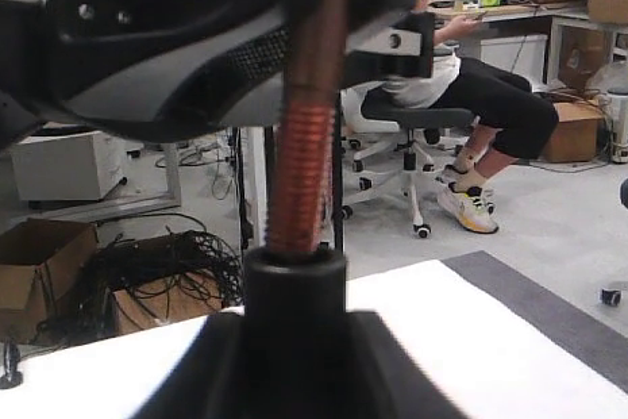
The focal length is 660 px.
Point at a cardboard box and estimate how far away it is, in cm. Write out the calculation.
Location: (571, 143)
Edges: (569, 160), (576, 103)
Apparent size = sqrt((576 - 569)^2 + (160 - 103)^2) = 57 px
Actual size ≈ 31.5 cm
Distance from the camera = focal length * actual size / apparent size = 660 * 31.5 / 57 = 364.7 cm
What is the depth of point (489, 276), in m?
0.83
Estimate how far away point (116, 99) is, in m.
0.15
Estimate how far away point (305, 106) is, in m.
0.10
